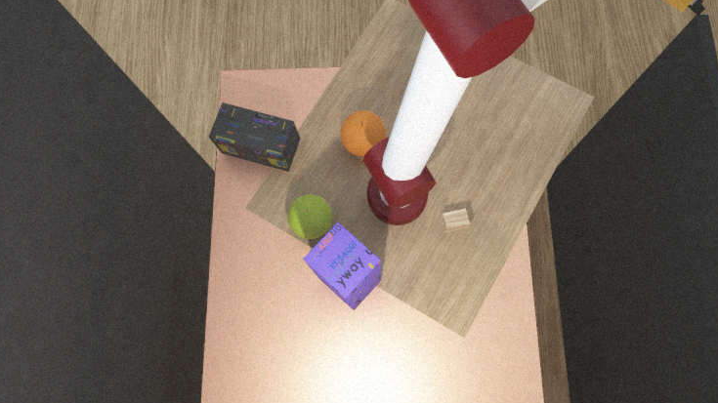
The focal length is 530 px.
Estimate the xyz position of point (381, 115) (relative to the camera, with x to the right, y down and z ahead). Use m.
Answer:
(0.041, -0.157, 0.979)

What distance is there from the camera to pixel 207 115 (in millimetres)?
1815

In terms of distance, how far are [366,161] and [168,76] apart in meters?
1.311

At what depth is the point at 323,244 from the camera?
714 mm

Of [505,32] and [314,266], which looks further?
[314,266]

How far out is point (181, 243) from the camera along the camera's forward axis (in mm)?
1315

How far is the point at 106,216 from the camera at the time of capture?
963mm

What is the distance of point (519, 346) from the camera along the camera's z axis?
856 mm

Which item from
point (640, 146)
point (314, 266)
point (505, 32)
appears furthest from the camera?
point (640, 146)

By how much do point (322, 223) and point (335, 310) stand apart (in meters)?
0.147

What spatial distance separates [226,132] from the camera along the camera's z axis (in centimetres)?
89.9

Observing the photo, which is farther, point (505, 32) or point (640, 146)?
point (640, 146)

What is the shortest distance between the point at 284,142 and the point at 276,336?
319mm

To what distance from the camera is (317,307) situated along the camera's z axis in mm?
888

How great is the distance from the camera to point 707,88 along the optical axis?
0.856m

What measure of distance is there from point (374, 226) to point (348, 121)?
0.609 ft

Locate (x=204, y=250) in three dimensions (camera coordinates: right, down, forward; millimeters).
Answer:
(-429, 136, 1487)
